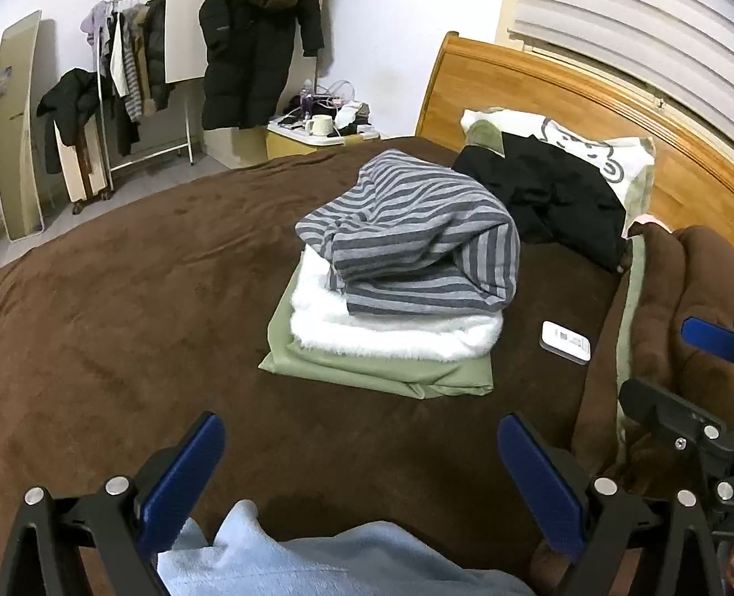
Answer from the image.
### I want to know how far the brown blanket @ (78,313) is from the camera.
400 mm.

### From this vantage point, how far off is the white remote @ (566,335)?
489 mm.

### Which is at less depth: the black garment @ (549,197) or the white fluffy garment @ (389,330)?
The white fluffy garment.

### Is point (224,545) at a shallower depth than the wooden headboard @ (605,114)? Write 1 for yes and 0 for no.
1

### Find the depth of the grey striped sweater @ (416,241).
297 mm.

